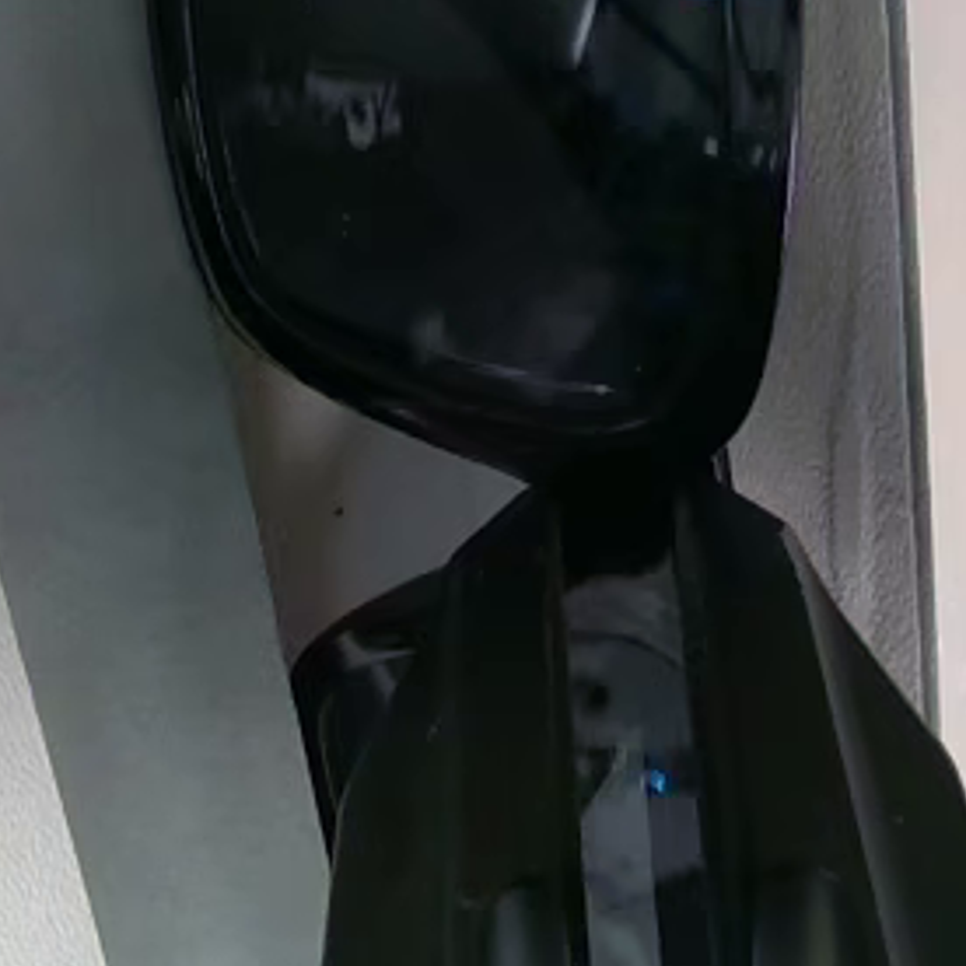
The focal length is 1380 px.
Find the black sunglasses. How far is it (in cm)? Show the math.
Position in the image: (474, 75)
Opposite edges: (155, 50), (799, 50)
Span in the image = 799 - 155 = 644 px
Real span ~ 5.3 cm
Depth = focal length * real span / span in the image = 1380 * 5.3 / 644 = 11.4 cm
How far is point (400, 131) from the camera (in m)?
0.113
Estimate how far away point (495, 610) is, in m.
0.107
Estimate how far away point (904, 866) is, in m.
0.084
